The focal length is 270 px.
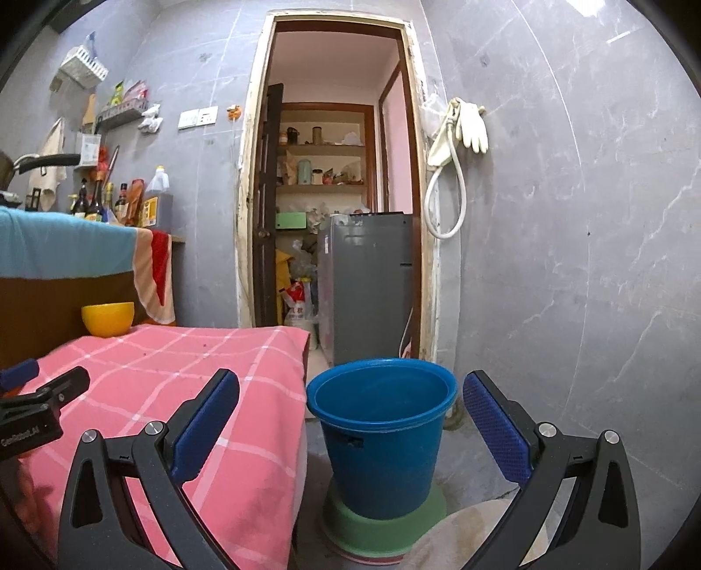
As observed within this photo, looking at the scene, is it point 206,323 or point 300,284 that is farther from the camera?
point 300,284

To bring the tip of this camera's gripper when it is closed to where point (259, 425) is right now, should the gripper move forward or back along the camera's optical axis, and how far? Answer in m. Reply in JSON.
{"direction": "forward", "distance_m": 0.099}

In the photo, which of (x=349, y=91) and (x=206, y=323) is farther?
(x=349, y=91)

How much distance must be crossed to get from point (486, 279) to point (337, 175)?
174.3 centimetres

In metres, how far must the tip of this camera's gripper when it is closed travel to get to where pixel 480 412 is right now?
0.066

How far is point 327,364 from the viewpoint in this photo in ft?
5.237

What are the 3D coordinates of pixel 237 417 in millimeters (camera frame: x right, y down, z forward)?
(-108, 123, 228)

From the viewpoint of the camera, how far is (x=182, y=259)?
85.3 cm

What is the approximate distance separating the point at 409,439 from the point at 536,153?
74.9 centimetres

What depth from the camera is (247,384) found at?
0.914ft

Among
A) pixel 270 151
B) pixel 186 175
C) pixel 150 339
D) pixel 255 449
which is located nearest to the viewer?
pixel 255 449

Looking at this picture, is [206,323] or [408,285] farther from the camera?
[408,285]

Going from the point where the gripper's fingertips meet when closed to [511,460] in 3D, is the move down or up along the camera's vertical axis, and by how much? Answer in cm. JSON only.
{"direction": "down", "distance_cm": 1.9}

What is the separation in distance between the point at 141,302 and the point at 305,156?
200.3cm

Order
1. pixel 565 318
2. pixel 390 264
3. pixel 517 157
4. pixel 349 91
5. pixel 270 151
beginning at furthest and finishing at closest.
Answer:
pixel 349 91 > pixel 270 151 > pixel 390 264 > pixel 517 157 > pixel 565 318

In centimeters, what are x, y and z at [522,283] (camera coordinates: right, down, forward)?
(50.2, -2.5, 66.1)

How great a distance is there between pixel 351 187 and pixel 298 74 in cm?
120.2

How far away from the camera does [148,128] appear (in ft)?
2.350

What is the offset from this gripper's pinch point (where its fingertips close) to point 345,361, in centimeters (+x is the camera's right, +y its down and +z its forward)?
(-1.3, 32.6, 126.5)

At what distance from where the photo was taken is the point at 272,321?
1.763 meters

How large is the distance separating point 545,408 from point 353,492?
53.5 cm

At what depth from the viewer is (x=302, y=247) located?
6.216 feet

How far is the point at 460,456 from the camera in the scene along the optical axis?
72.4cm

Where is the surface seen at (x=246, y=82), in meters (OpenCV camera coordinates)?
(-0.419, -0.870, 0.803)

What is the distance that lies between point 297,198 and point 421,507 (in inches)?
87.46

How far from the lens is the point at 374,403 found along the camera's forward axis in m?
0.573

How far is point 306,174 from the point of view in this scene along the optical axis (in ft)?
6.941
